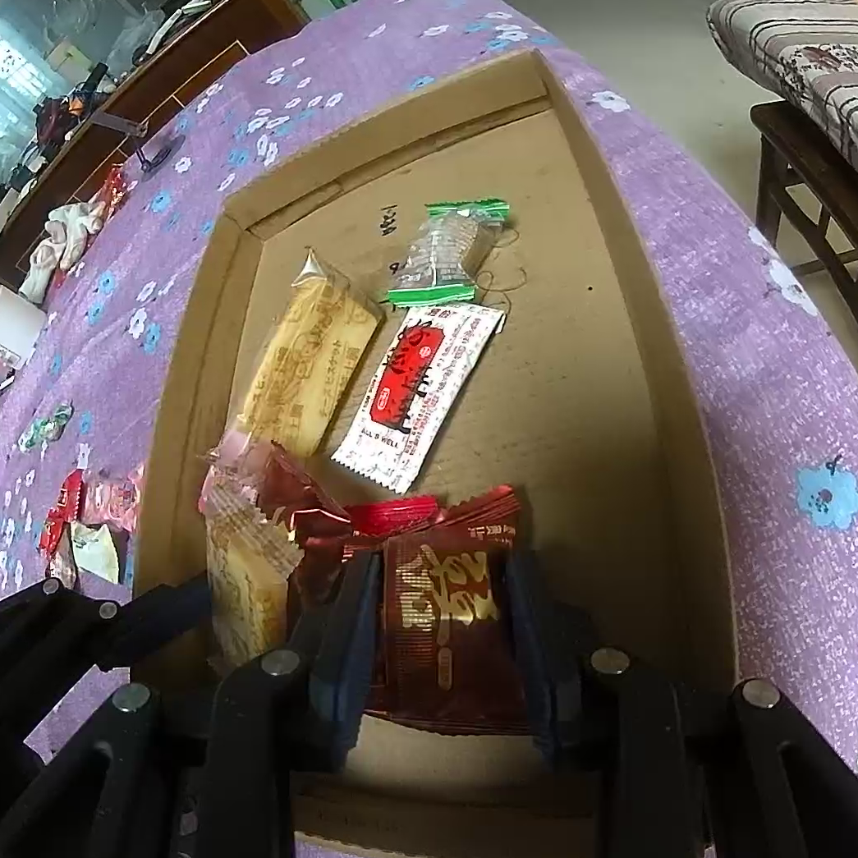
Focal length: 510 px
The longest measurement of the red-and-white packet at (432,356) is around 7.0 centimetres.
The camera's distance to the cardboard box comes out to 15.6 centimetres.
